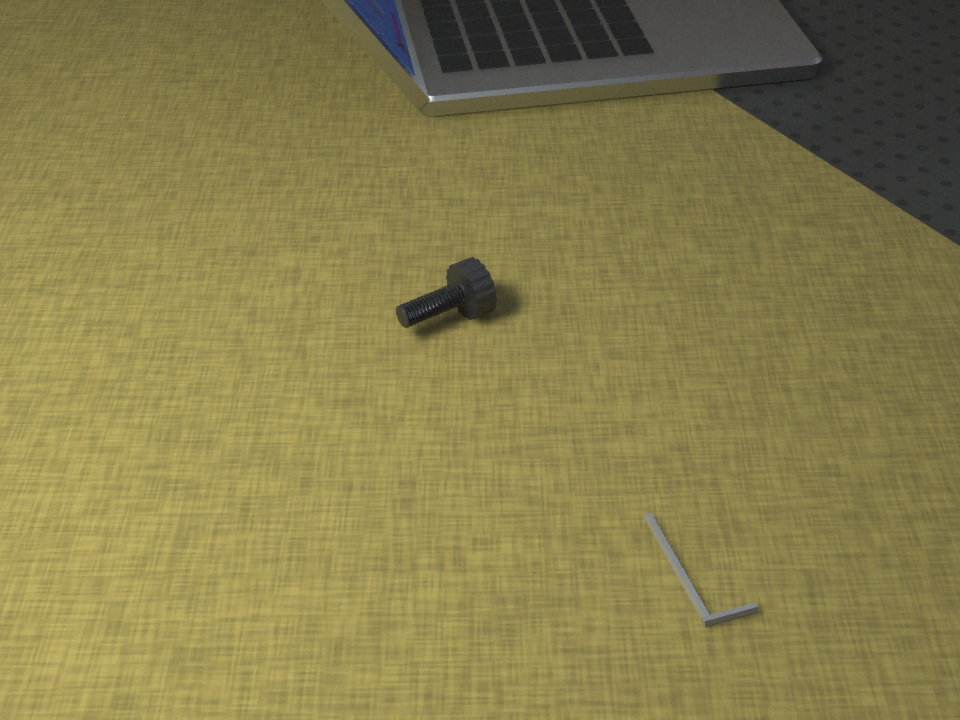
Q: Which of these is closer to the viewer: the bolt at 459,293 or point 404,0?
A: The bolt at 459,293
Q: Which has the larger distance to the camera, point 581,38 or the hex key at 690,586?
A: Point 581,38
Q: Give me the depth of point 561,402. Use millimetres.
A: ~512 millimetres
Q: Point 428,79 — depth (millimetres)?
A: ~680 millimetres
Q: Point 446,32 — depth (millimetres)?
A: ~716 millimetres
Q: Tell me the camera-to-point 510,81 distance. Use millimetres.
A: ~677 millimetres
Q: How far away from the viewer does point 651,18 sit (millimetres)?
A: ~728 millimetres
